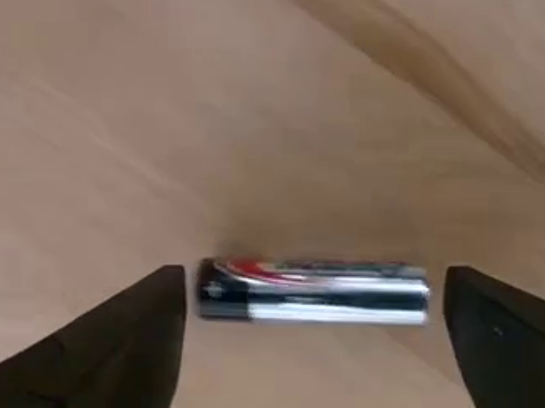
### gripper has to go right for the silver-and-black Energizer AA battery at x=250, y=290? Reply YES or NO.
NO

